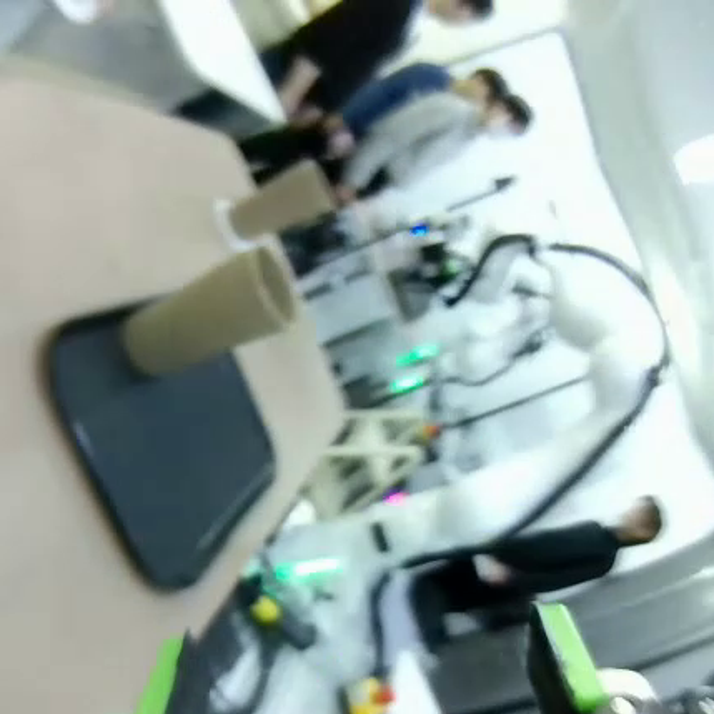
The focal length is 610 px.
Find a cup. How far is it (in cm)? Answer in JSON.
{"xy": [243, 300], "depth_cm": 51.7}
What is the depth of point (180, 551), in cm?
55.5
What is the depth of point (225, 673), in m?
0.771
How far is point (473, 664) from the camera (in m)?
3.719
